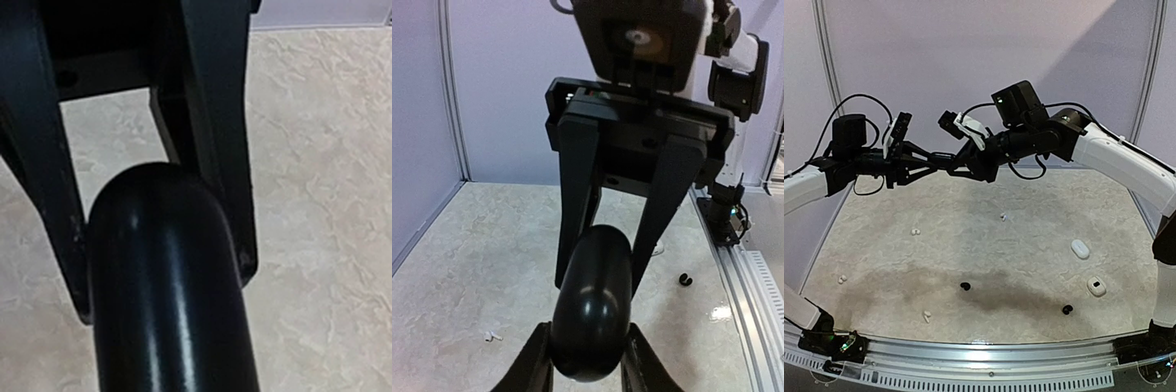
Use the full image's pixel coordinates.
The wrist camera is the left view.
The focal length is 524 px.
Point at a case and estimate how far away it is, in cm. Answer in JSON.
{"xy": [170, 342], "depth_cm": 6.7}
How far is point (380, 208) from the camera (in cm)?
50.6
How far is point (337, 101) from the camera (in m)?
0.587
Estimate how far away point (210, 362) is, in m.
0.067
